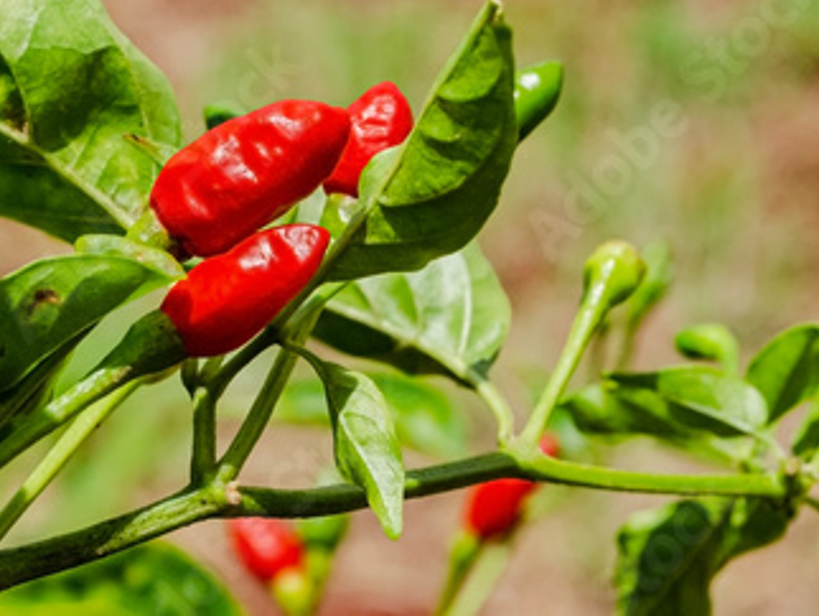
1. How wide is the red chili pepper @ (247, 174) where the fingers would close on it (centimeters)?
1.1 cm
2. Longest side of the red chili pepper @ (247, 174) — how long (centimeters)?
2.2 cm
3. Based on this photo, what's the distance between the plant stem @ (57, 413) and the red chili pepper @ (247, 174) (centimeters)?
3.2 cm
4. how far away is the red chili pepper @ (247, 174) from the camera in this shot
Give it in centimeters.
27.0 cm
